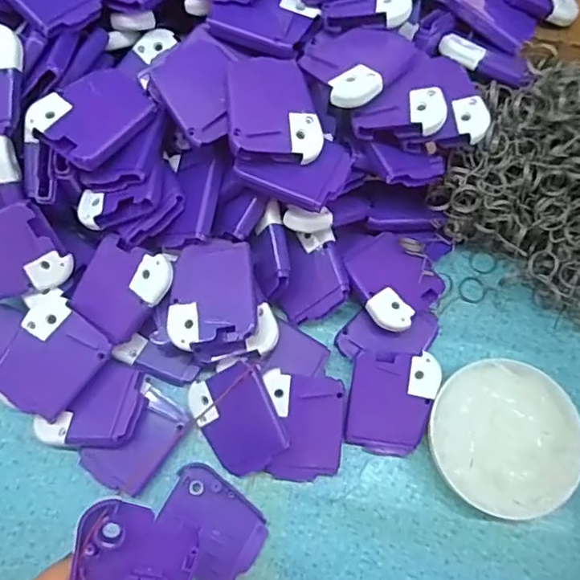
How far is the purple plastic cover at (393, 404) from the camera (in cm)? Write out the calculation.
Opposite edges: (392, 353), (392, 455)
Actual size ≈ 6.2 cm
Size in the image = 455 − 353 = 102 px
Focal length ≈ 580 px
Depth = focal length × actual size / size in the image = 580 × 6.2 / 102 = 35.3 cm
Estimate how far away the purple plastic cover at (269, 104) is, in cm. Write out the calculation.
Opposite edges: (275, 58), (275, 155)
Actual size ≈ 5.5 cm
Size in the image = 155 − 58 = 97 px
Depth = focal length × actual size / size in the image = 580 × 5.5 / 97 = 32.9 cm
